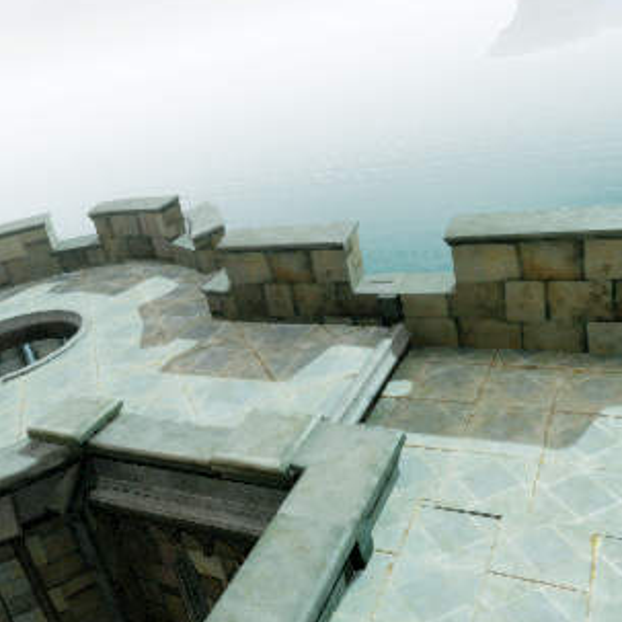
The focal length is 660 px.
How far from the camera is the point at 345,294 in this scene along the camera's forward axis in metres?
10.5

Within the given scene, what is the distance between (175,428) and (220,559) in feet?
6.40

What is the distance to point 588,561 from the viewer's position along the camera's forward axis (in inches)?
241

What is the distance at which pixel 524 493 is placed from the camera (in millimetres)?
7037

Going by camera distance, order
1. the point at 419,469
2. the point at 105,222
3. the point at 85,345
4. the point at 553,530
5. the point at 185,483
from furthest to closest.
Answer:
the point at 105,222
the point at 85,345
the point at 185,483
the point at 419,469
the point at 553,530

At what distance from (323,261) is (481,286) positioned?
244 cm

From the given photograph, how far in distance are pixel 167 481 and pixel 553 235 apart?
5.93m

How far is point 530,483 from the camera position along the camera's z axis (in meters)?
7.16

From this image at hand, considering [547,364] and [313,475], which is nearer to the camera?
[313,475]

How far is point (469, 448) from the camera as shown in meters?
7.87

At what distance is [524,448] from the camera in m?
7.68

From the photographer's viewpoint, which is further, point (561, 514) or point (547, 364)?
point (547, 364)

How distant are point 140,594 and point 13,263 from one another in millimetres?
9816

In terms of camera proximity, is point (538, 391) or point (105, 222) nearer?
point (538, 391)

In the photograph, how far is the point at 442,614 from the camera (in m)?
5.91

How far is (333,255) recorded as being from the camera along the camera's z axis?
1025cm

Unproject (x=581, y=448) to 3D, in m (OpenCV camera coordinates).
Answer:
(2.98, 1.52, 7.55)

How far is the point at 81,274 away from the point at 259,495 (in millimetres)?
10603

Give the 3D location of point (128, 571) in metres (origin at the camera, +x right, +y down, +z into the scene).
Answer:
(-2.79, 3.93, 9.96)

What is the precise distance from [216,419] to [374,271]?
7033 cm

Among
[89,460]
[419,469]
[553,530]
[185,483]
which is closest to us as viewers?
[553,530]

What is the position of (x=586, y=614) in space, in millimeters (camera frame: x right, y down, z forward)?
(2242, 2492, 5648)

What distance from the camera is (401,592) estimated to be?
20.3 feet
